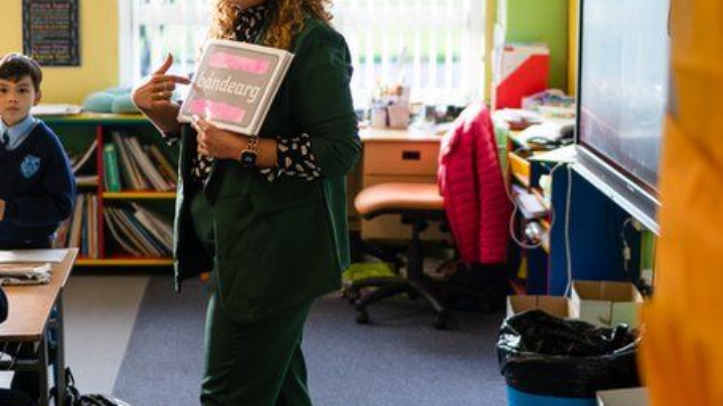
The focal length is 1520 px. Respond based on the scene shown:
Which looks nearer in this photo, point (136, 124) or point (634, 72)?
point (634, 72)

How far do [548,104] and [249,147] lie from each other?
370cm

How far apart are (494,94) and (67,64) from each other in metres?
2.09

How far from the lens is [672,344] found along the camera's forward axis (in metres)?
0.87

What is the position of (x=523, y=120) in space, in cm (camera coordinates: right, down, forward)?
(69, -36, 659)

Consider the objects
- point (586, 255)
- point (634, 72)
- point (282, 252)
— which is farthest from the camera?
point (586, 255)

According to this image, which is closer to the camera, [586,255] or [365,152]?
[586,255]

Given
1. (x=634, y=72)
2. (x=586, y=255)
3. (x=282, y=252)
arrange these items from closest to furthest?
(x=282, y=252) < (x=634, y=72) < (x=586, y=255)

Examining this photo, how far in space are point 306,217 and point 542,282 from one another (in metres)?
2.89

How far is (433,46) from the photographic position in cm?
767

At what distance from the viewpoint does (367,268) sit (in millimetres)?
7129

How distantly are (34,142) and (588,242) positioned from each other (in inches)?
78.4

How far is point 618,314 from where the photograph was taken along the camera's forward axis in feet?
16.2

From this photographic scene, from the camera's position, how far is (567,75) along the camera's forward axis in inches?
285

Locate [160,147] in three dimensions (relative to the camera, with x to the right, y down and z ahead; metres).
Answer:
(-0.97, -0.27, 7.27)

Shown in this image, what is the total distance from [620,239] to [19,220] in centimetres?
210

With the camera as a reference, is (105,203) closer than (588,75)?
No

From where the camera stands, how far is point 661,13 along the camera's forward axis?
13.3ft

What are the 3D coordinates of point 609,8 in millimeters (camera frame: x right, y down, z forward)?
(758, -597, 4707)

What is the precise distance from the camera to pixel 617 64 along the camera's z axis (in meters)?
4.57

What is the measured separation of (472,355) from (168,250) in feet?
6.14

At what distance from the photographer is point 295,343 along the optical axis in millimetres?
3490

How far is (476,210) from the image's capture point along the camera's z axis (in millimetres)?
6372
